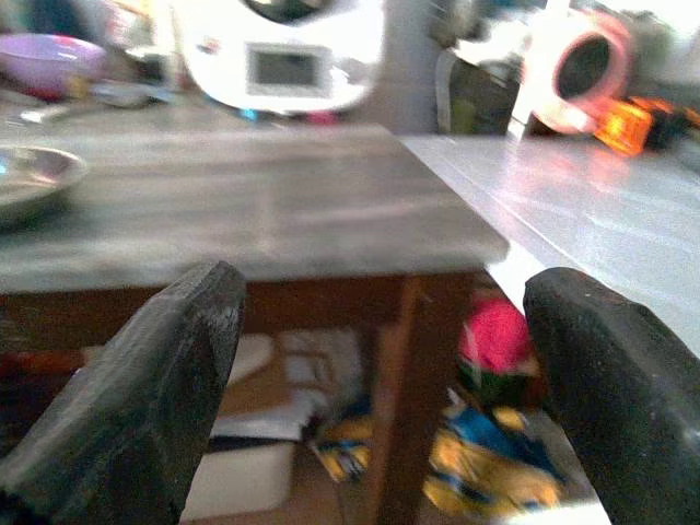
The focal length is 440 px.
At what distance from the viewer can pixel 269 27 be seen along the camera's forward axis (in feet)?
2.127

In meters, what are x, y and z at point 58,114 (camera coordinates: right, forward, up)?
(-0.382, 0.576, 0.187)

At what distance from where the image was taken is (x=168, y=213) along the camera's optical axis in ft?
1.155

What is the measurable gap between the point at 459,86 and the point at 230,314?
873 millimetres

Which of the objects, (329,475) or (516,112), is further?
(329,475)

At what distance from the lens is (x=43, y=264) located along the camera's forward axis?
28.1cm

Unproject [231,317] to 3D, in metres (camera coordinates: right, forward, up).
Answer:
(-0.024, 0.091, -0.012)

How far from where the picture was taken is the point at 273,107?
2.074 feet

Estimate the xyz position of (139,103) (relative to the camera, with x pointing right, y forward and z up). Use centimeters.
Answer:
(-32.2, 67.3, 23.5)

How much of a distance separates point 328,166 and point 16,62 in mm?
524

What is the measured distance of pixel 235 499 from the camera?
0.832 metres

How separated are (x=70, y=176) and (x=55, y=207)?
0.026 meters

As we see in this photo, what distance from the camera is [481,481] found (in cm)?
73.9

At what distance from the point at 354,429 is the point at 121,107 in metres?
0.688

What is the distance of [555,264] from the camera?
0.319 m

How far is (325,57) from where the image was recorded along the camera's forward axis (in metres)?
0.654

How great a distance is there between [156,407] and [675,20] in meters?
0.867

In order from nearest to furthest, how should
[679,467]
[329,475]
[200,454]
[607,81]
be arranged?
[679,467], [200,454], [607,81], [329,475]

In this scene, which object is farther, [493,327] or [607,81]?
[493,327]

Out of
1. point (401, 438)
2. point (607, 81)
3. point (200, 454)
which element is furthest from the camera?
point (607, 81)

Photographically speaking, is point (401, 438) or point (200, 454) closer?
point (200, 454)

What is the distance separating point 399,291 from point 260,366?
1.739ft

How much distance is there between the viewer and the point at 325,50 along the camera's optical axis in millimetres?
655
